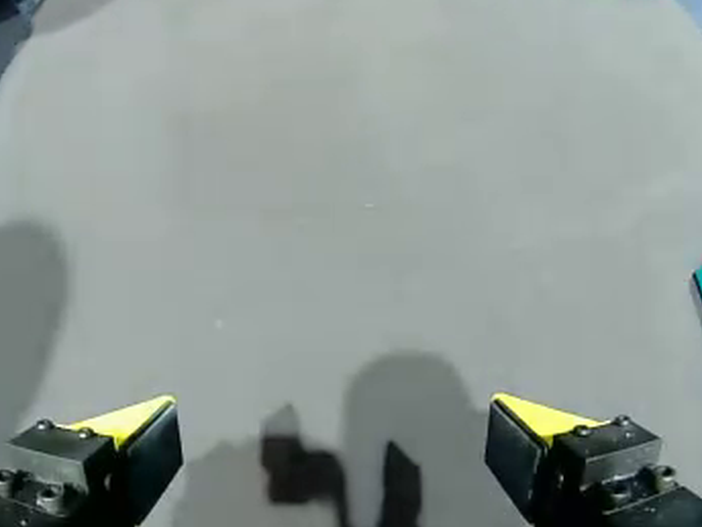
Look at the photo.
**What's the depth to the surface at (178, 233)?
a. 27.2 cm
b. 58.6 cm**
a.

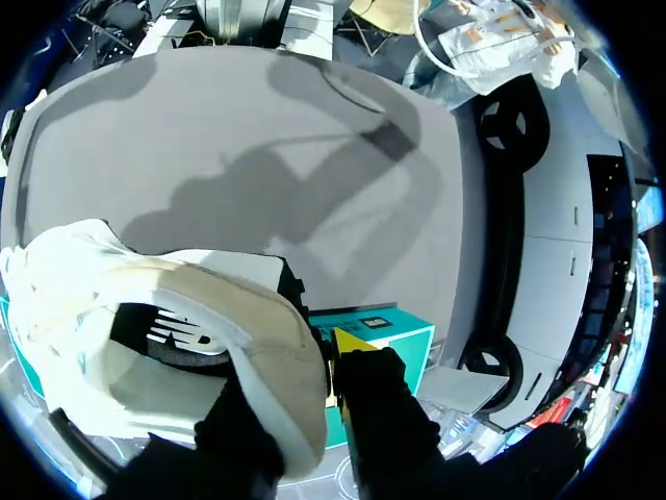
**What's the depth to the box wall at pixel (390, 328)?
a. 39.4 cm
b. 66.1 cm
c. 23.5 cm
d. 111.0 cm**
a.

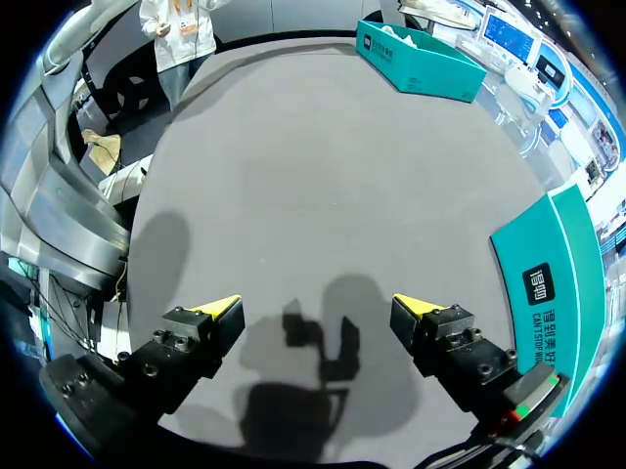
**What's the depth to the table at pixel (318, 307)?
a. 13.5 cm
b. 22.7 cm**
b.

